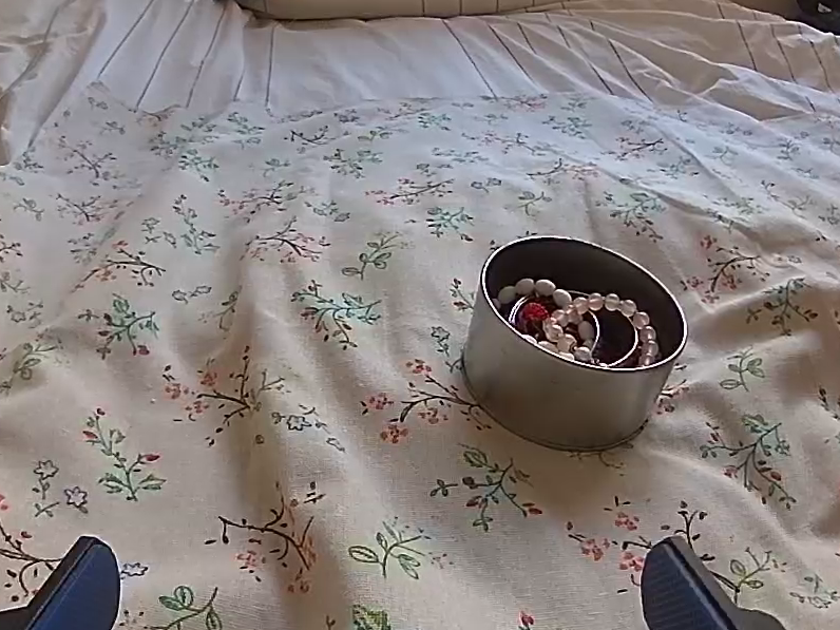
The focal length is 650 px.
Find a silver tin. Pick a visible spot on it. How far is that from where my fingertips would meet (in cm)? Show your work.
Where the fingertips would meet: at (373, 532), depth ≈ 13.1 cm
Silver tin: at (553, 401), depth ≈ 26.4 cm
Forward = object depth - fingertip depth = 26.4 - 13.1 = 13.3 cm
Right of the fingertips ≈ 7.5 cm
Down from the fingertips ≈ -1.9 cm
Distance = √(forward² + right² + down²) = √(13.3² + 7.5² + (-1.9)²) = 15.4 cm
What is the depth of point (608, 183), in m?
0.422
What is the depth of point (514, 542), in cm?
22.9
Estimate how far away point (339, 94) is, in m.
0.646
